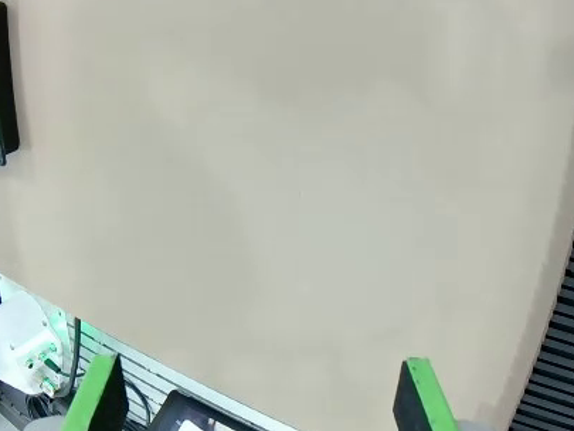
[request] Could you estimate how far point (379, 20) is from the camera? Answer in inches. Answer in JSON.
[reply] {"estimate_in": 11.0}
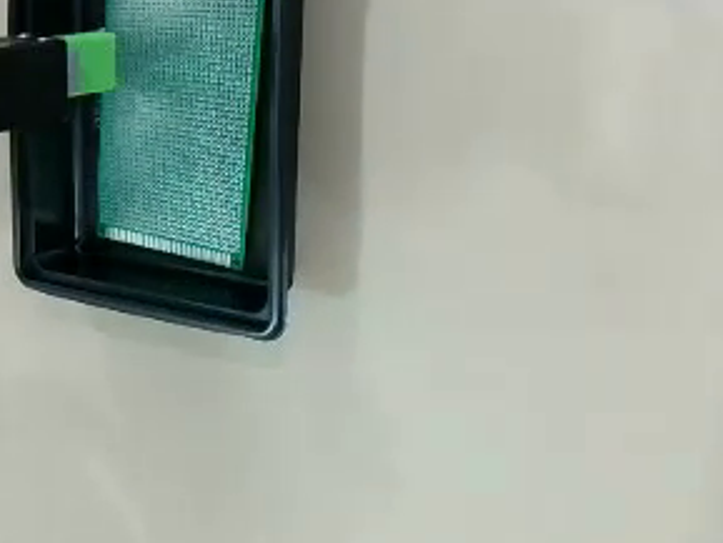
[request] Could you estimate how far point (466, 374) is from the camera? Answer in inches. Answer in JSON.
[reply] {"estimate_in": 12.6}
